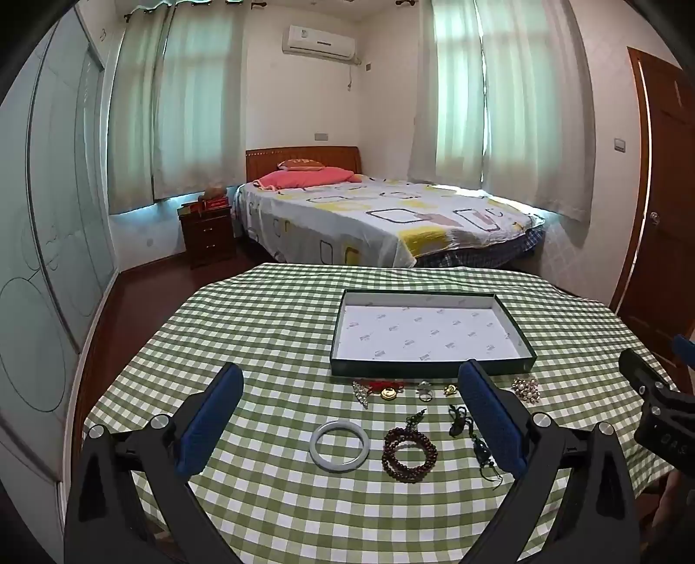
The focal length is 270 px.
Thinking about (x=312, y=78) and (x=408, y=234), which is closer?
(x=408, y=234)

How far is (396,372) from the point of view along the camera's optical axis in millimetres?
364

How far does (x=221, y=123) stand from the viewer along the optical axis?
6.145 ft

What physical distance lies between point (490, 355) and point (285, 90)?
2.937 m

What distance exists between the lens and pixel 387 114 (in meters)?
2.366

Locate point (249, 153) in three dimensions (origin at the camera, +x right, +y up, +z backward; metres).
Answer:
(-0.980, 1.315, -2.184)

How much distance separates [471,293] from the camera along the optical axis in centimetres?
52.7

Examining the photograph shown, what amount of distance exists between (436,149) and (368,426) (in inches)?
88.65

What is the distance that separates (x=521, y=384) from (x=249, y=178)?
260.1 centimetres

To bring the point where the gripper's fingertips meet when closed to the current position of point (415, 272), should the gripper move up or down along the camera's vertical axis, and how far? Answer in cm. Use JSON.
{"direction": "up", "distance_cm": 8.6}

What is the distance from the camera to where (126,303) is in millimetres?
1488

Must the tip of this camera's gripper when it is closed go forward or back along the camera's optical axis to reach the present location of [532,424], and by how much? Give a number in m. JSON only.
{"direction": "back", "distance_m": 0.069}

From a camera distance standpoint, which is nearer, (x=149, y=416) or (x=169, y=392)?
(x=149, y=416)

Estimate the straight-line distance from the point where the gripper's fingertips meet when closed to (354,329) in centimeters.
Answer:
35.1

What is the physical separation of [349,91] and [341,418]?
334.7 centimetres

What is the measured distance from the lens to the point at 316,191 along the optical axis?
1.757 metres

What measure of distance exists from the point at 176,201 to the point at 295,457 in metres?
2.498

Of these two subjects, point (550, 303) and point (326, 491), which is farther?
point (550, 303)

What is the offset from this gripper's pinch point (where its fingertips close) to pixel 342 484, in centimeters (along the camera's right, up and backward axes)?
(-0.9, -17.2, -9.8)

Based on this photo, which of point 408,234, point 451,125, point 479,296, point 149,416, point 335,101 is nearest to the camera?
point 149,416

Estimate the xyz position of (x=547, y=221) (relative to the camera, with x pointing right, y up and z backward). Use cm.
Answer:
(139.3, 48.9, -147.6)

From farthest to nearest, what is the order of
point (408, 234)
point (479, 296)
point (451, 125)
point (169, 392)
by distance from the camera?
point (451, 125), point (408, 234), point (479, 296), point (169, 392)

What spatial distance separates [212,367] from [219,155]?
91.56 inches

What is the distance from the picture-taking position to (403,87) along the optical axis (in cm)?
207.1

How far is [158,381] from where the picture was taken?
1.100 feet

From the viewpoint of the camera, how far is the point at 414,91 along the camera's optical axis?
199.3 centimetres

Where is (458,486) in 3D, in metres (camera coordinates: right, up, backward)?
(0.117, -0.214, -0.215)
